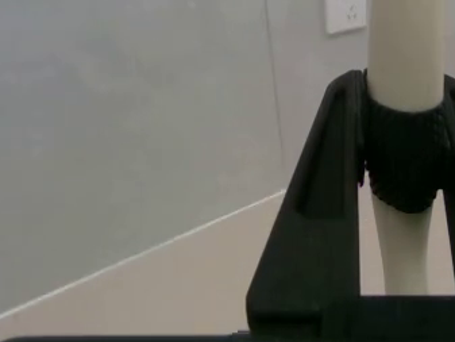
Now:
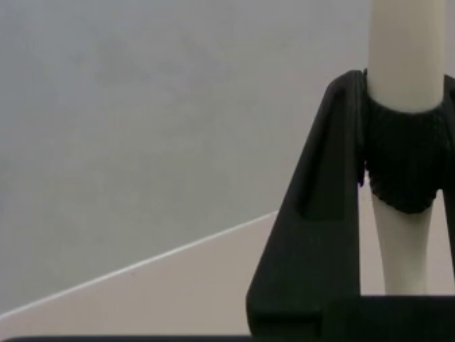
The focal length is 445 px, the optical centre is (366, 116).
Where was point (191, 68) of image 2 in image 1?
[87, 107]
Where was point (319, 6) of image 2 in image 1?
[209, 49]
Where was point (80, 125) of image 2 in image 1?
out of view
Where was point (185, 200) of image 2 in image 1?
[81, 230]
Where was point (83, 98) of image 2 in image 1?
out of view
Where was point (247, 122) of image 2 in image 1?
[143, 153]
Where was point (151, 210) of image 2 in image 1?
[46, 242]
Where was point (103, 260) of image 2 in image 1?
out of view
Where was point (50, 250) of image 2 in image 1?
out of view
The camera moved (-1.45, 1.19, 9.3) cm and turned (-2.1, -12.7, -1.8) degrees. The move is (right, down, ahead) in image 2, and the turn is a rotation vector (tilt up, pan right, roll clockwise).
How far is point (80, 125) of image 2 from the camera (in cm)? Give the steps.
In image 1: out of view, so can't triangulate
Estimated depth ≈ 41.3 cm
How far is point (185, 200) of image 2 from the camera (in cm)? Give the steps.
In image 1: (81, 230)
Lens distortion: small
With the camera's turn undone = (81, 230) rotated by (2.1, 12.7, 1.8) degrees = (203, 195)
Parallax in x = 203 - 185 = 18 px
Pixels from centre = 203 - 366 = -163 px
Depth = (focal length · move right - pixels from centre · move ahead) / parallax = (445 · (-1.45) - (-163) · 9.3) / 18 = (-645.25 - (-1515.9)) / 18 = 870.65 / 18 = 48.4 cm
